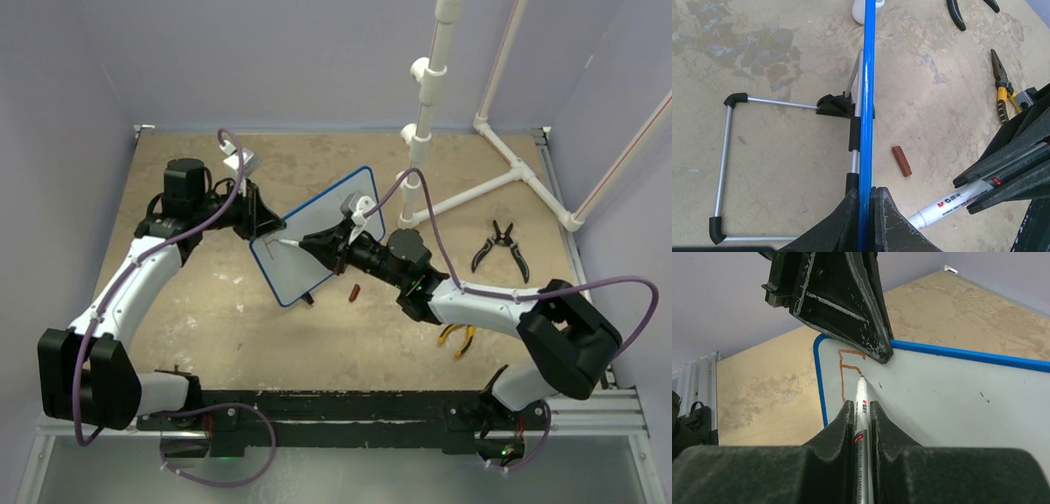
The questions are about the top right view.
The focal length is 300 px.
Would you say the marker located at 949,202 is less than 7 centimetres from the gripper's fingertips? Yes
